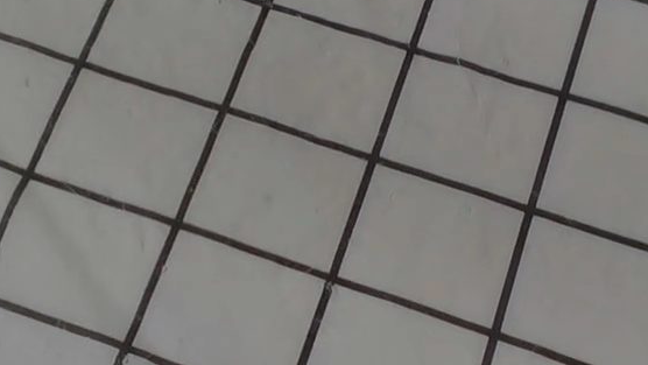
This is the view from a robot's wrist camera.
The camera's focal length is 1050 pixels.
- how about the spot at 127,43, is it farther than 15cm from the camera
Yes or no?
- yes
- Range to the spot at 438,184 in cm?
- About 32.1cm.
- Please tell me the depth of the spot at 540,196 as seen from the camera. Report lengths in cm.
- It's roughly 32.2cm from the lens.
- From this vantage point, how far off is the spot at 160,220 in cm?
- 31.2cm or so.
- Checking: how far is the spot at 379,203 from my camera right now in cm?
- Roughly 31.8cm.
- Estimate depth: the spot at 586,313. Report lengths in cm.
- The spot at 586,313 sits about 31.0cm away.
